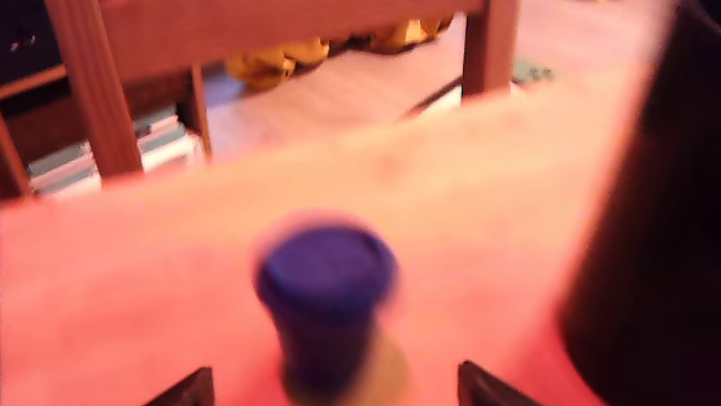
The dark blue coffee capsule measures 30 mm across.
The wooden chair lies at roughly 383 mm from the camera.
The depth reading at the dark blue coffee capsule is 134 mm.
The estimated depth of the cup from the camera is 132 mm.
